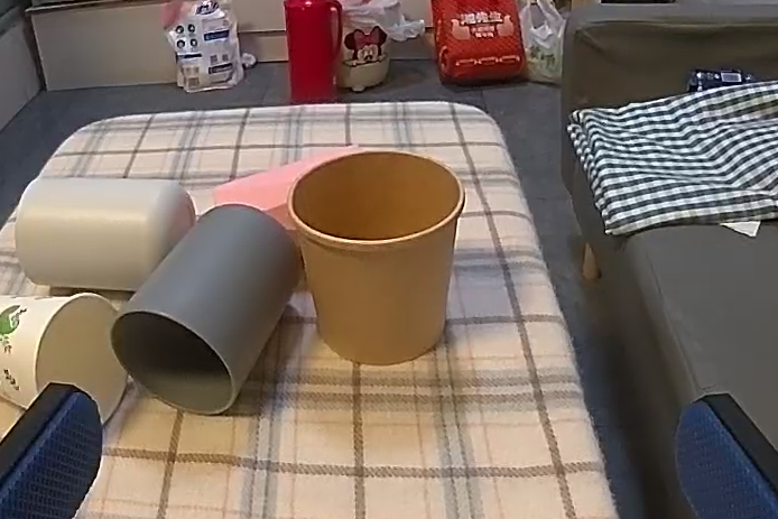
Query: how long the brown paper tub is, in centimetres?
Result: 11.7
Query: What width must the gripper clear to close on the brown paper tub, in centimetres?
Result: 7.6
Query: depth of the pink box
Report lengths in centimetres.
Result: 42.1
